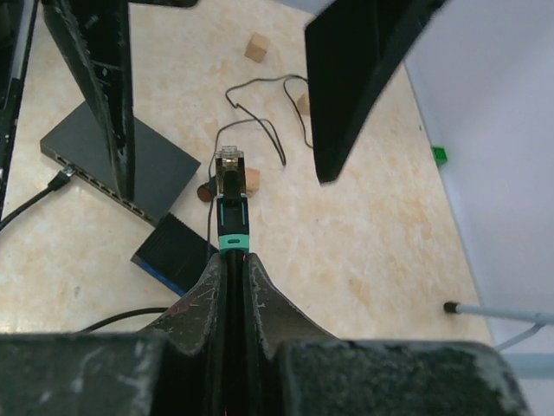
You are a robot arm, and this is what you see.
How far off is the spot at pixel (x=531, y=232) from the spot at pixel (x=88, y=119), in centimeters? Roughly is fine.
Somewhere around 68 cm.
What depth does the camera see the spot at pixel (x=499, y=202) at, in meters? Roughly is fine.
Approximately 0.68 m.
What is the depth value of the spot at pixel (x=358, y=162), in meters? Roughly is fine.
I'd estimate 0.65 m.
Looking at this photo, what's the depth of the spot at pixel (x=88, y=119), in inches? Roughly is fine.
I'd say 17 in.
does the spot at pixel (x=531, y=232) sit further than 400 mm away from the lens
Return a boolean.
True
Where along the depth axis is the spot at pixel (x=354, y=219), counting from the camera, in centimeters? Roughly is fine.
The depth is 60 cm.
